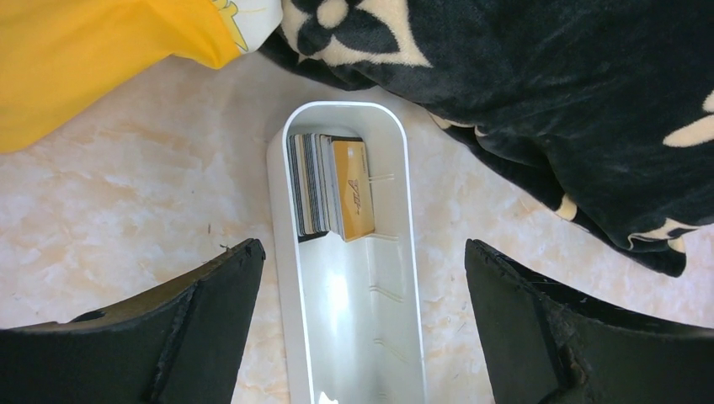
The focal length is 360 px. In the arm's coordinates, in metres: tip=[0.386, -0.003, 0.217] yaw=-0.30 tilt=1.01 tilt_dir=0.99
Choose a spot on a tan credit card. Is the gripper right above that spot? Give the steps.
Tan credit card: pixel (350, 151)
Going straight down, the gripper lands at: (293, 241)
Offset right in the picture ≈ 0.059 m
Offset up in the picture ≈ 0.080 m
Picture right, in the arm's axes = (cos(yaw), sin(yaw)) = (cos(-0.30), sin(-0.30)) = (0.955, -0.296)
Picture up, in the arm's axes = (-sin(yaw), cos(yaw)) = (0.296, 0.955)
Move = offset right × picture right + offset up × picture up = 0.059 × (0.955, -0.296) + 0.080 × (0.296, 0.955) = (0.080, 0.059) m
Goal = tip + move = (0.386, -0.003) + (0.080, 0.059) = (0.466, 0.056) m
Distance to move = √(0.080² + 0.059²) = 0.099 m
Lined up (within 0.02 m)? 0.099 ≥ 0.02, so no
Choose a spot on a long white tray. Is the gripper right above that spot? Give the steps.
Long white tray: pixel (345, 281)
Going straight down, the gripper lands at: (293, 241)
Offset right in the picture ≈ 0.071 m
Offset up in the picture ≈ -0.041 m
Picture right, in the arm's axes = (cos(yaw), sin(yaw)) = (cos(-0.30), sin(-0.30)) = (0.955, -0.296)
Picture up, in the arm's axes = (-sin(yaw), cos(yaw)) = (0.296, 0.955)
Move = offset right × picture right + offset up × picture up = 0.071 × (0.955, -0.296) + (-0.041) × (0.296, 0.955) = (0.056, -0.060) m
Goal = tip + move = (0.386, -0.003) + (0.056, -0.060) = (0.442, -0.063) m
Distance to move = √(0.056² + (-0.060)²) = 0.082 m
Lined up (within 0.02 m)? 0.082 ≥ 0.02, so no
